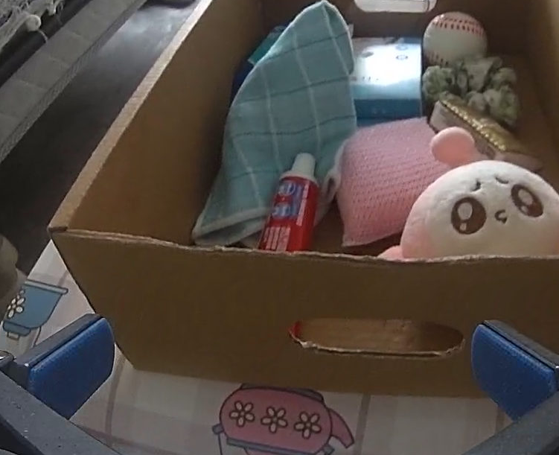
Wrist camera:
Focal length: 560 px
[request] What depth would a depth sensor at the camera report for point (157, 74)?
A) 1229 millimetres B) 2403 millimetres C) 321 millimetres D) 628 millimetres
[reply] C
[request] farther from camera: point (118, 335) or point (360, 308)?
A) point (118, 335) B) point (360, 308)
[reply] A
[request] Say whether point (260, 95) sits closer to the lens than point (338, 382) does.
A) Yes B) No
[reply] B
